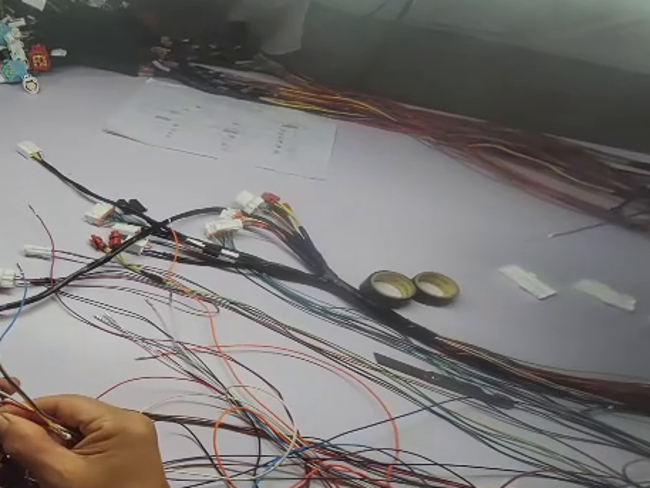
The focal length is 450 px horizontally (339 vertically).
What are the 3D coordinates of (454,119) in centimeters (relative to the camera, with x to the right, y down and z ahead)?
(16.3, -23.2, 88.3)

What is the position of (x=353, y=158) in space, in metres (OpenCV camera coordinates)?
(0.024, -0.142, 0.705)

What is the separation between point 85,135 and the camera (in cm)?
56.6

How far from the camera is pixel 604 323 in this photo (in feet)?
1.926

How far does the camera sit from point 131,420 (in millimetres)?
186

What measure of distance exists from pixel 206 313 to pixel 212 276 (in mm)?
58

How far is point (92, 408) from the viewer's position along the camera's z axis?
18.4 centimetres

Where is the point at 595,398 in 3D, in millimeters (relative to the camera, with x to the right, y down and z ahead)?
(219, 183, 482)

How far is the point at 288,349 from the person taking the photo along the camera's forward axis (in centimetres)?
39.2

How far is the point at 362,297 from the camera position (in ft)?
1.557

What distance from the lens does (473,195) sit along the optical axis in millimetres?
708

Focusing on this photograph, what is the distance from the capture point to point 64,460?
0.532 ft

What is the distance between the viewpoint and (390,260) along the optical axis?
1.750 feet
